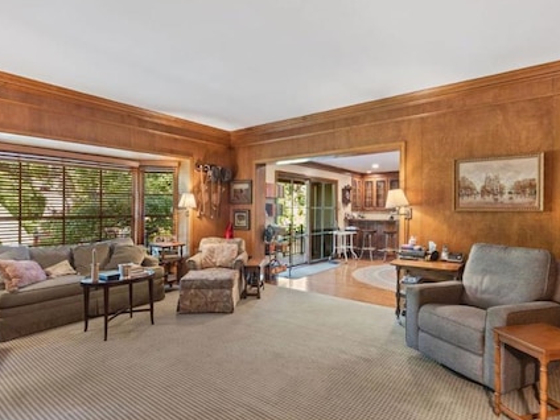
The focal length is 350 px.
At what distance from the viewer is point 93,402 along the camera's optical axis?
97.7 inches

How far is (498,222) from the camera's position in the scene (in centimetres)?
386

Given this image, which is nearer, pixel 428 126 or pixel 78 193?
pixel 428 126

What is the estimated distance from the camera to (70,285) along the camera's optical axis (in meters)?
4.20

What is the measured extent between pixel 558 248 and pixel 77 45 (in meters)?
5.02

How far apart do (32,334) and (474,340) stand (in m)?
4.26

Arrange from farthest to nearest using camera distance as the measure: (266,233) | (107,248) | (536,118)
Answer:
(266,233), (107,248), (536,118)

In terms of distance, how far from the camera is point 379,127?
483 centimetres

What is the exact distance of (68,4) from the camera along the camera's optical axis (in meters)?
2.52

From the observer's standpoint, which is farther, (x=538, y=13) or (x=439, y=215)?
(x=439, y=215)

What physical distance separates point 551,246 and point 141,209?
233 inches

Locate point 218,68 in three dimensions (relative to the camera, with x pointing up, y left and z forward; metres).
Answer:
(1.47, 0.63, 3.64)

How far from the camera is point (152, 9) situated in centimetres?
259

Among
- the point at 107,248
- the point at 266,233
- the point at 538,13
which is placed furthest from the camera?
the point at 266,233

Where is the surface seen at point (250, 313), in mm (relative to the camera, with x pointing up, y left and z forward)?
(-1320, 375, 4504)

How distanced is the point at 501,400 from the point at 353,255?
290 inches

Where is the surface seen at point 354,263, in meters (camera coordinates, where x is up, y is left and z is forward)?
(-1.35, -1.89, 8.87)

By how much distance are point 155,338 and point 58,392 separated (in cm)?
110

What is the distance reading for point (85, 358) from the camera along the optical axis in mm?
3212

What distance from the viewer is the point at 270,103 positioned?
193 inches

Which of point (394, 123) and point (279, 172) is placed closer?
point (394, 123)

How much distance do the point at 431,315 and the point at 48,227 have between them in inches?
215

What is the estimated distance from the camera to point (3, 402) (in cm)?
249
